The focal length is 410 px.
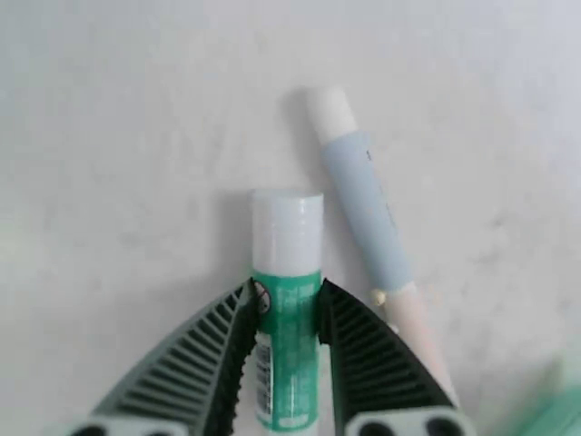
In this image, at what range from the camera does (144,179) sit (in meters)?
0.133

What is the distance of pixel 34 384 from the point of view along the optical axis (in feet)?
0.460

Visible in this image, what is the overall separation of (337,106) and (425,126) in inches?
1.27

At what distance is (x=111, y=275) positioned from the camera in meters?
0.137

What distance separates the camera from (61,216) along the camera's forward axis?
13.1 centimetres

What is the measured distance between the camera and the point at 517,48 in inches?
5.51

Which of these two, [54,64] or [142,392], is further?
[54,64]

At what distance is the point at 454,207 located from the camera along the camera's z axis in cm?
14.8

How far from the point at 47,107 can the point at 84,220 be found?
36mm

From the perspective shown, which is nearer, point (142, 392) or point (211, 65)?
point (142, 392)

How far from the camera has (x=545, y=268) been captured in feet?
0.515

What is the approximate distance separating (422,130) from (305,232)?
5.7 cm

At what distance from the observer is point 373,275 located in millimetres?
146

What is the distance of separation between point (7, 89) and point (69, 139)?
22 mm

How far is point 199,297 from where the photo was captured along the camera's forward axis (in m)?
0.142

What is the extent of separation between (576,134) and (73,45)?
0.562 feet

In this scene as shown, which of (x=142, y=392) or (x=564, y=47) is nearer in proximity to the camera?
(x=142, y=392)

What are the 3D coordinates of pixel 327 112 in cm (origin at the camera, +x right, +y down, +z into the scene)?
(1.2, -3.5, 13.4)

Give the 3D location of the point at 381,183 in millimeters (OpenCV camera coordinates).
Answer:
(32, -12, 143)

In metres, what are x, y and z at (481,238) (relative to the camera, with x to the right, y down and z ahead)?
(0.070, 0.007, 0.151)

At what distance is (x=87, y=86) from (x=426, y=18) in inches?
4.31
